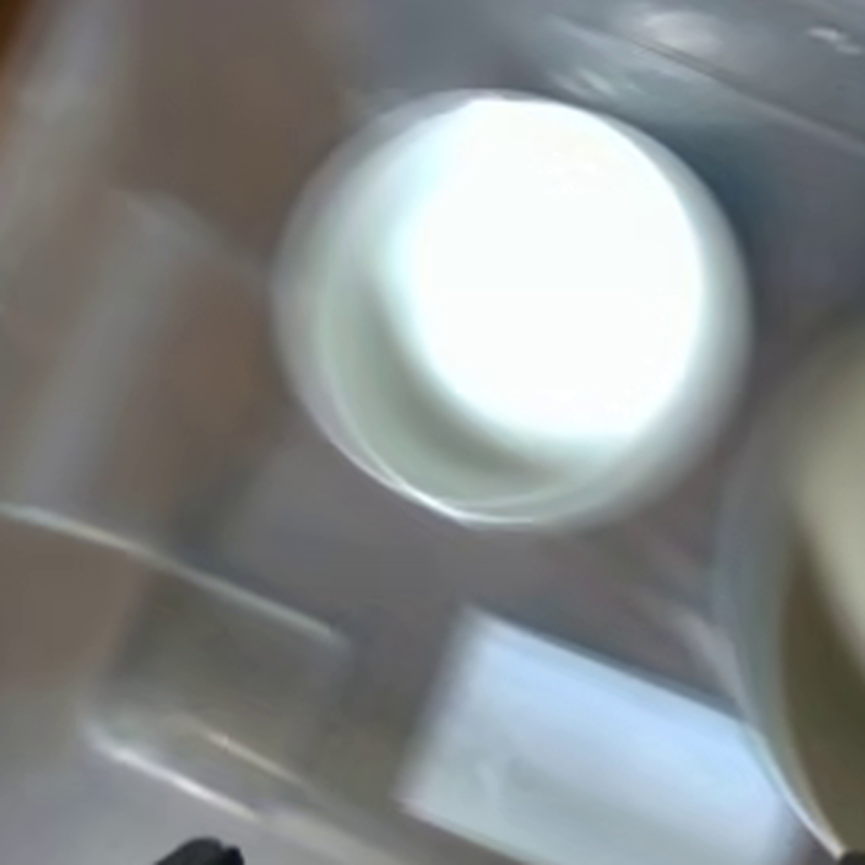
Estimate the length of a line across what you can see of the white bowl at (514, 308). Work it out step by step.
True size ≈ 12.6 cm
Edges: (511, 96), (511, 524)
Size in the image = 524 - 96 = 428 px
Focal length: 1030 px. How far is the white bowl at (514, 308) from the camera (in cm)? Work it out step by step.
Depth = focal length × true size / size in the image = 1030 × 12.6 / 428 = 30.3 cm
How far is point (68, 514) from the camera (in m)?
0.273
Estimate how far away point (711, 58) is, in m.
0.350
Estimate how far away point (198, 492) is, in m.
0.355
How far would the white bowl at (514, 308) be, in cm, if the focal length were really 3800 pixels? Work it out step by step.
Depth = focal length × true size / size in the image = 3800 × 12.6 / 428 = 111.9 cm
